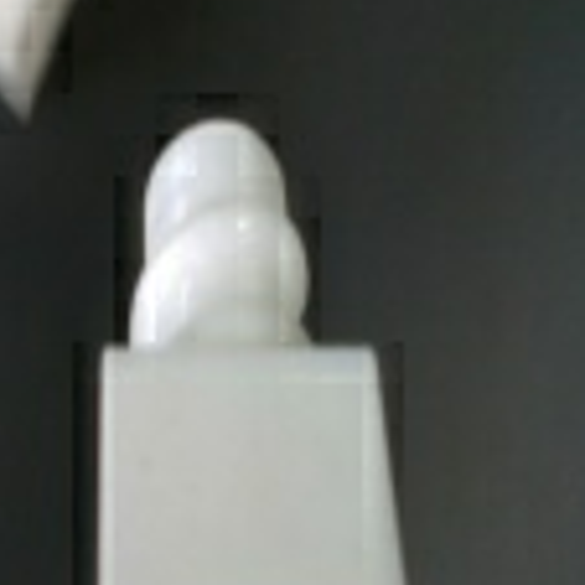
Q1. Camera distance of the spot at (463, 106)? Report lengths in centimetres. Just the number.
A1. 17.0

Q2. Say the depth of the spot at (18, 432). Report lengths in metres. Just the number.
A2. 0.149

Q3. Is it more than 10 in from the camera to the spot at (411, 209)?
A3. no

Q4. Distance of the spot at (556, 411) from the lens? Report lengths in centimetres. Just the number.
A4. 17.4

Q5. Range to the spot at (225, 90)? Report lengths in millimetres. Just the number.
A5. 158

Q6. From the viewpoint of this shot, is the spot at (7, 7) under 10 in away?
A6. yes

